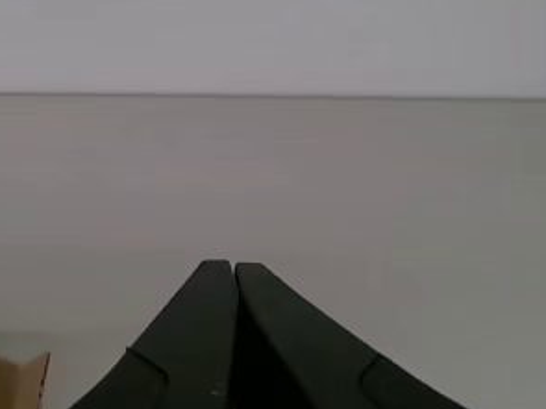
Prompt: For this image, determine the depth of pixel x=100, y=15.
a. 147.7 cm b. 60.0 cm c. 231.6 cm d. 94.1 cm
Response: b

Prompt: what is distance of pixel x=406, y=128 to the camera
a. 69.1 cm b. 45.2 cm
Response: a

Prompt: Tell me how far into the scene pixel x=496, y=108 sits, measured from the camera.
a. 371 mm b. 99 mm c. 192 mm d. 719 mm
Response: d

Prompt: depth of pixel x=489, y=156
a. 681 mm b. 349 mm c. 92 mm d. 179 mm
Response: a

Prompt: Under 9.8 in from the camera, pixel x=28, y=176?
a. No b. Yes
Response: a

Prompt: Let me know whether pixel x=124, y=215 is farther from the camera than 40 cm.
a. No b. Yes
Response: b

